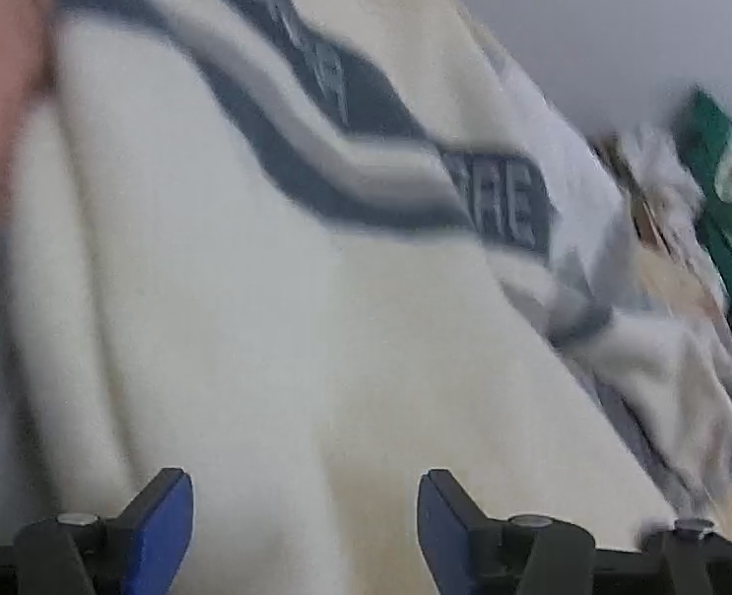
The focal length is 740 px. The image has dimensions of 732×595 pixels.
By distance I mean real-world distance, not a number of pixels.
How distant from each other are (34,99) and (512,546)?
25.0 cm

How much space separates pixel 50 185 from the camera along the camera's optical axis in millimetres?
229

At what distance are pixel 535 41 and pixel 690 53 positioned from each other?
323 mm

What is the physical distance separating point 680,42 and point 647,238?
1.327 ft

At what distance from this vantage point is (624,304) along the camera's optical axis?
0.774 meters

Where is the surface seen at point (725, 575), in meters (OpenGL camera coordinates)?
(0.049, -0.037, -0.087)

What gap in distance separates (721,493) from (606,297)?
1.038ft

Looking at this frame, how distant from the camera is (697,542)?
0.095 meters

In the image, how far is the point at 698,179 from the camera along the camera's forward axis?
133.4 centimetres

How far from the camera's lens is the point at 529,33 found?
52.80 inches

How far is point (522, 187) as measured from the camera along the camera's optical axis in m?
0.601

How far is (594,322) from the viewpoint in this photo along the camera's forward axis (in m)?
0.657

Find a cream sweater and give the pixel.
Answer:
[272,328]

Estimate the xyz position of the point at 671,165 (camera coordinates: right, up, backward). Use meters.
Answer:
(0.592, 0.255, -1.340)

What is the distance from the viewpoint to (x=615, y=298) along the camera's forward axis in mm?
766
